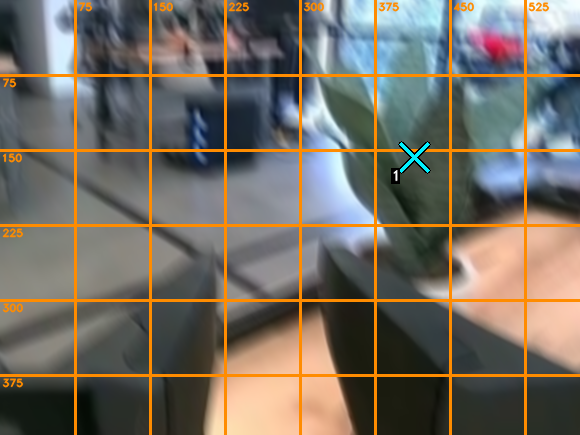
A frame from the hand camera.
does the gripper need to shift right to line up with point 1 yep
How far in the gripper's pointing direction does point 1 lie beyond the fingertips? around 22.3 centimeters
